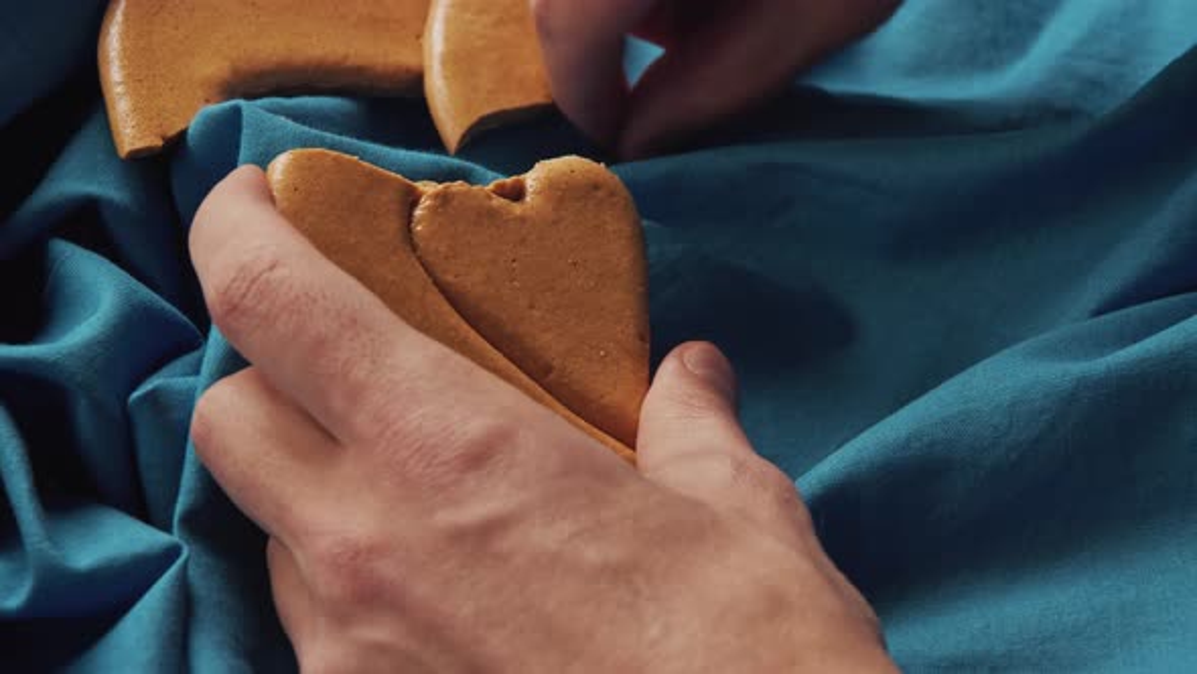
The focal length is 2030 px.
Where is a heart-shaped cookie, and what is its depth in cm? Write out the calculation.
Position in the image: (467, 264)
Endpoints: (276, 159), (646, 350)
Apparent size = sqrt((646 - 276)^2 + (350 - 159)^2) = 416 px
Real size: about 8.0 cm
Distance = focal length * real size / apparent size = 2030 * 8.0 / 416 = 39.0 cm
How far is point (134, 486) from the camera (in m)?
0.408
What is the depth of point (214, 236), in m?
0.366
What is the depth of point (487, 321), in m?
0.389
